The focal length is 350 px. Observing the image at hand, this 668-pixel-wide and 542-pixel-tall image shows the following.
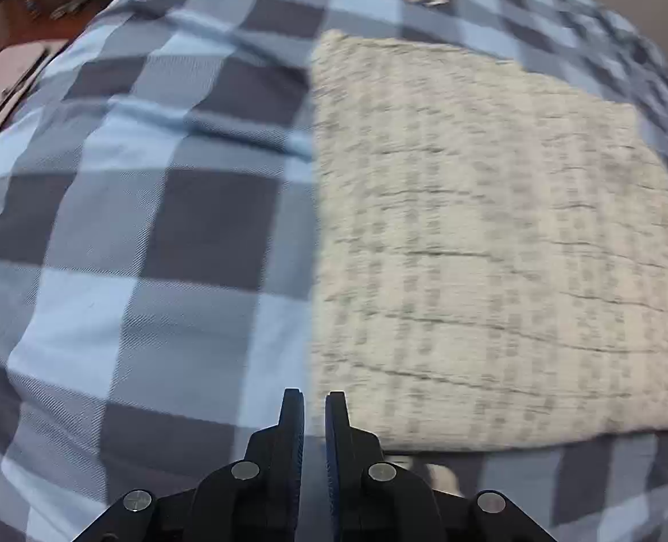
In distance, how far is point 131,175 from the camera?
20.0 centimetres

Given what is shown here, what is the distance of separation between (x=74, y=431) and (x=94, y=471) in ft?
0.085

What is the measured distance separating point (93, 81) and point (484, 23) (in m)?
0.439

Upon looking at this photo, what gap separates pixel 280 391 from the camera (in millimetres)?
179

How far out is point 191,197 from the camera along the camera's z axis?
20.2cm

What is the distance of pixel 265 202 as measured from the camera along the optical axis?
20.8 cm

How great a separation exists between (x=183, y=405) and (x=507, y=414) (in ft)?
0.551

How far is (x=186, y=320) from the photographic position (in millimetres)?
181

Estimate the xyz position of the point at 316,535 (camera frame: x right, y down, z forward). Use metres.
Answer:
(-0.008, 0.144, 0.155)

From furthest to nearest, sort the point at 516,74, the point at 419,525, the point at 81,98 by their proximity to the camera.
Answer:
the point at 516,74, the point at 81,98, the point at 419,525

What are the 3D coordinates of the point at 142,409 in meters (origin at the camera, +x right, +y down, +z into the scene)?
(-0.103, 0.072, 0.159)

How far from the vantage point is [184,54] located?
24.3 centimetres

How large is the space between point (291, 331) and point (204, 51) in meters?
0.245

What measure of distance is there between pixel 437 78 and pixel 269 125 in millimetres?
128

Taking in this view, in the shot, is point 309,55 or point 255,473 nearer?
point 255,473

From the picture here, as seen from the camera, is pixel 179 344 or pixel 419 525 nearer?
pixel 419 525

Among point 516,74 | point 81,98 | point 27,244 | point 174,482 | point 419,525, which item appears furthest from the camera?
point 516,74

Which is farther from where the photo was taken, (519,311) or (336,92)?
(336,92)

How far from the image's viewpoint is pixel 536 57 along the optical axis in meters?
0.334

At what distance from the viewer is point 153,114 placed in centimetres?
21.6

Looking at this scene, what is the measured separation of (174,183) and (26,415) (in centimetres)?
17.7

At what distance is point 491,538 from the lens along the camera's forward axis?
0.048 metres

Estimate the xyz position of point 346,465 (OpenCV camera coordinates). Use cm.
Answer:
(0.3, 4.5, 7.4)
